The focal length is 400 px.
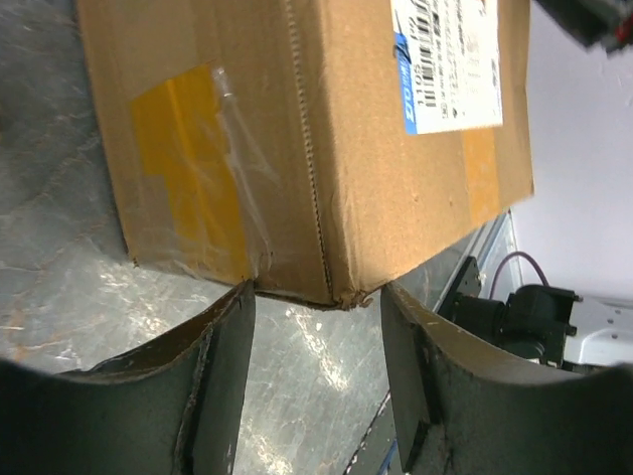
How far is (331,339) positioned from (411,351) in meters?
0.270

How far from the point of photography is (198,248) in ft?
0.561

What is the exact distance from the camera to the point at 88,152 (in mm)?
203

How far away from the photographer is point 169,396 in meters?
0.065

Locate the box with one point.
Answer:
(297,128)

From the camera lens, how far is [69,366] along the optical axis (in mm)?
200

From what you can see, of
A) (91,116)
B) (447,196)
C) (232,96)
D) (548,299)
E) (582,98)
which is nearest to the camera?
(232,96)

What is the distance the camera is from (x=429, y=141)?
0.162 metres

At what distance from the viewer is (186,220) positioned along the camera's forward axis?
0.172 meters

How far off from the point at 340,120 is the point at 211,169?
0.192 ft

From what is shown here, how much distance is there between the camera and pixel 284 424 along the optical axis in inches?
12.51

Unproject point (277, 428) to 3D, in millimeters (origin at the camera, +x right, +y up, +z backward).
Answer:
(-31, -152, -312)

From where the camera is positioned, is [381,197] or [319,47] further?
[381,197]

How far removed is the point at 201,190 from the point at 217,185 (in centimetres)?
1.1

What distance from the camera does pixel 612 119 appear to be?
565 millimetres

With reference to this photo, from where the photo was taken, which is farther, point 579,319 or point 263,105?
point 579,319

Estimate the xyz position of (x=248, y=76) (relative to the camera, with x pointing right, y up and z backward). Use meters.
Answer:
(-0.022, 0.052, -0.129)

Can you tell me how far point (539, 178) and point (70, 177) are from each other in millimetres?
709
